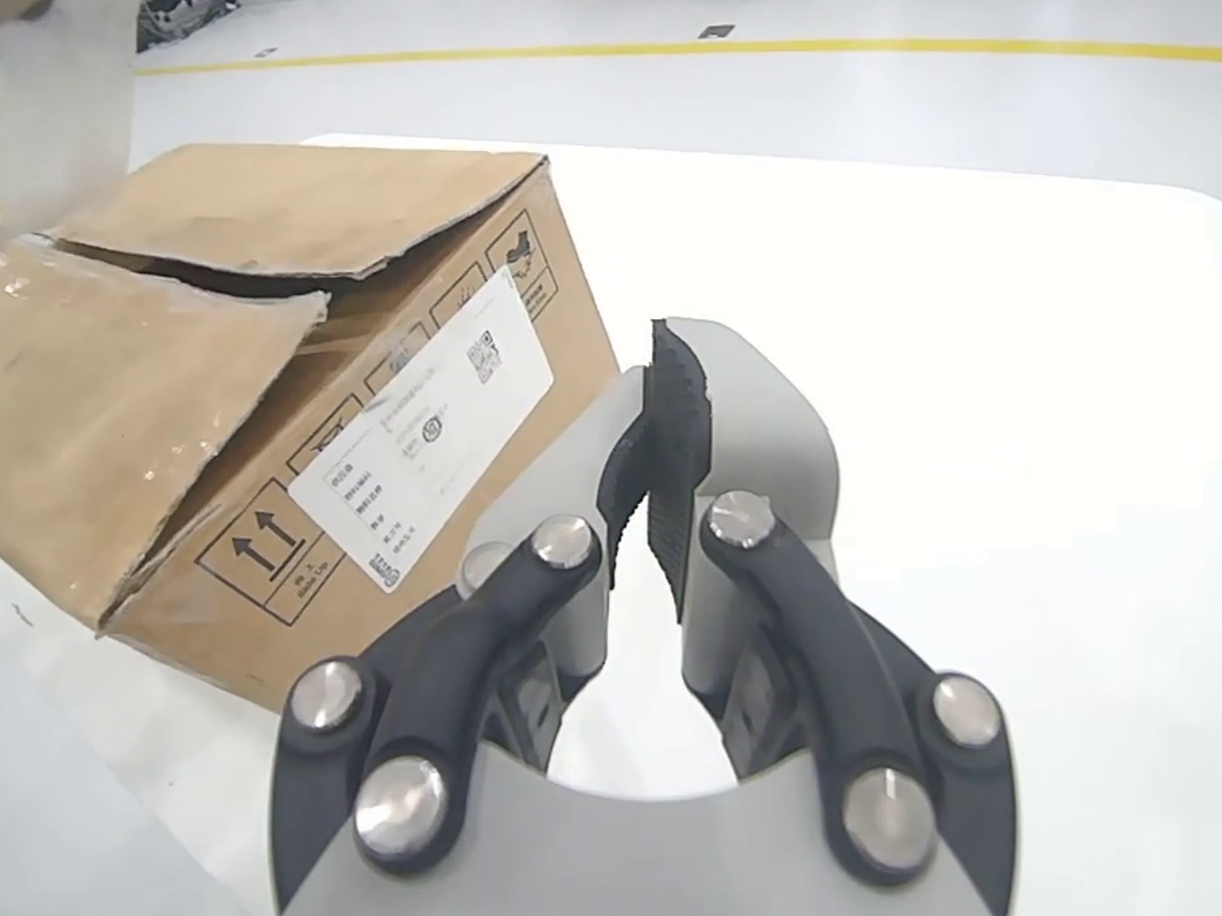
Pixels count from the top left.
What depth does the camera see the white label located at (411, 457) at in cm?
26.6
From end to end, how long is the white label located at (411, 457) in cm?
12.7
What's the distance from my viewpoint to the brown cardboard box located at (119, 403) in cm?
22.3
